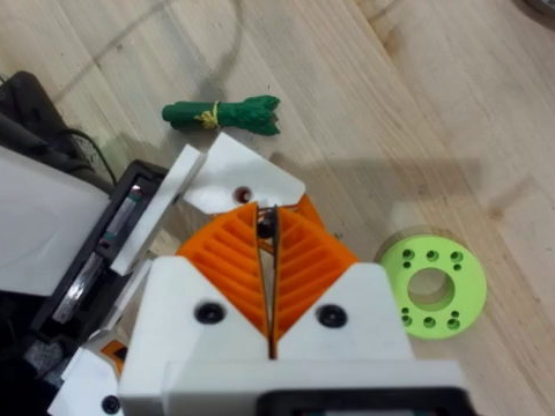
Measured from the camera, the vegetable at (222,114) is 36.5 cm away.
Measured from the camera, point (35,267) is 18.7 cm away.
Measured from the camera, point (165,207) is 19.8 cm away.
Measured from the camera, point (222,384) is 9.5 cm away.
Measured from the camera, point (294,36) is 36.8 cm away.
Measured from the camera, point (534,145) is 35.2 cm away.
